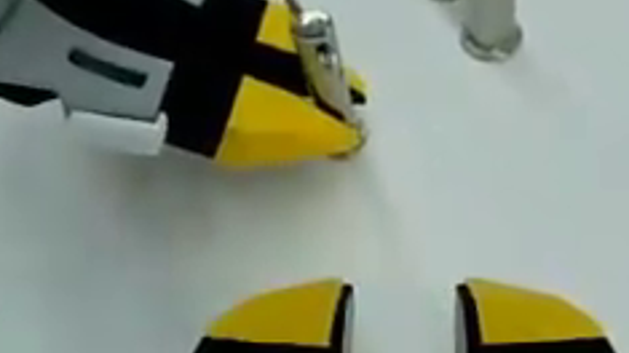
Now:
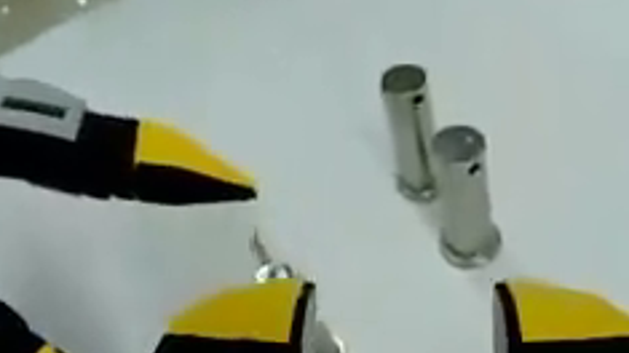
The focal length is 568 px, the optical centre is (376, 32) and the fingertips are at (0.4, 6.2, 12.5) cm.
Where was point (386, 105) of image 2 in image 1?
out of view
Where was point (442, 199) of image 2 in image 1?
out of view
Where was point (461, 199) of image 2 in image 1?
out of view
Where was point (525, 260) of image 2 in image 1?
[545, 66]
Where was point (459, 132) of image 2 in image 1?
out of view
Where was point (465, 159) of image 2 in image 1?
out of view
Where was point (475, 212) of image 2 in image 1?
out of view
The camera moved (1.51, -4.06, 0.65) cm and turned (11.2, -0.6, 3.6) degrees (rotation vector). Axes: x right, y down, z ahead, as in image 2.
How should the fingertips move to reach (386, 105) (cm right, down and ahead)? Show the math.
Same point in image 1: out of view, so can't triangulate
Depth ~ 22.9 cm
Right of the camera = (x - centre x) * depth / focal length = (386 - 376) * 22.9 / 568 = 0.4 cm
Down from the camera = (y - centre y) * depth / focal length = (105 - 32) * 22.9 / 568 = 2.9 cm
Offset = (right, down, depth) - fingertips = (0.4, 2.9, 22.9) - (0.4, 6.2, 12.5) = (0.0, -3.3, 10.4) cm
Between the fingers? no
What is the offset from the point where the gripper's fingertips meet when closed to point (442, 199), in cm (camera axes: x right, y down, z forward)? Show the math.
Same point in image 1: out of view, so can't triangulate
Depth ~ 20.3 cm
Right of the camera ~ 2.4 cm
Down from the camera ~ 6.2 cm
Offset = (right, down, depth) - fingertips = (2.4, 6.2, 20.3) - (0.4, 6.2, 12.5) = (2.0, 0.0, 7.8) cm
Between the fingers? no
